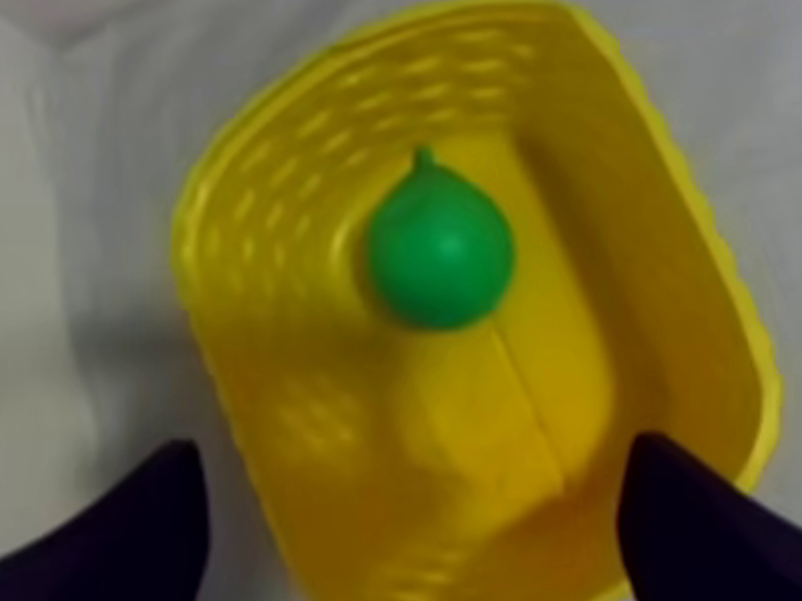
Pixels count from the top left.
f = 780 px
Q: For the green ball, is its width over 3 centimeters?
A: yes
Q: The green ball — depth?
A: Estimated at 36.0 centimeters.
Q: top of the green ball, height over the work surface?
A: It reaches 3.9 centimeters.
